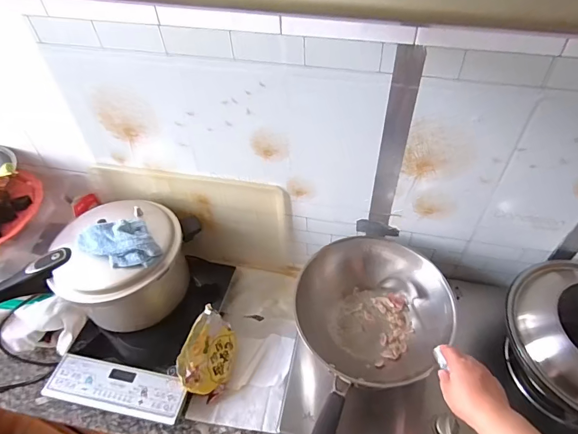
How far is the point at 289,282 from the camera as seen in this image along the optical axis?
3.028ft

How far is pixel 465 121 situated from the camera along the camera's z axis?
0.58 m

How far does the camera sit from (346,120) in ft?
2.12

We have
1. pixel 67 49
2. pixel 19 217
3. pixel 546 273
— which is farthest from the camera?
pixel 19 217

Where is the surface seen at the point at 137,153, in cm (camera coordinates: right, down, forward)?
(-31.7, -13.4, 81.3)

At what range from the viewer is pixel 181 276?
86.8cm

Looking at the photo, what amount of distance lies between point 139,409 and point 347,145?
2.081 feet

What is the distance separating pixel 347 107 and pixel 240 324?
1.804 ft

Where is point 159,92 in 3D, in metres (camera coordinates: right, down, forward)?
(-0.230, -0.223, 0.687)

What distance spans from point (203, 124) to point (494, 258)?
65.7 centimetres

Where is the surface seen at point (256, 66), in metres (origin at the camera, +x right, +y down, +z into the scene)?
(-0.052, -0.242, 0.604)

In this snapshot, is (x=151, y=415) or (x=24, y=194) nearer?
(x=151, y=415)

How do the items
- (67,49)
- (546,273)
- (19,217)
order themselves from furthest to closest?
1. (19,217)
2. (546,273)
3. (67,49)

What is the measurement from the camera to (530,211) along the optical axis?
682 millimetres

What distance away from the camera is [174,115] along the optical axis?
716 millimetres

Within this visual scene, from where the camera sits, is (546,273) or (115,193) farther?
(115,193)

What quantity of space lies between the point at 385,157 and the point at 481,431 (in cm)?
43.1

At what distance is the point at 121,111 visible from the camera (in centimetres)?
73.8

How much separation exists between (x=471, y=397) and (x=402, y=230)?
1.224 ft

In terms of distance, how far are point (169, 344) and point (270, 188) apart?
1.482 ft

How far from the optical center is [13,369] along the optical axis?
0.86 m

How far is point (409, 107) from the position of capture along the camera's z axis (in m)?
0.59
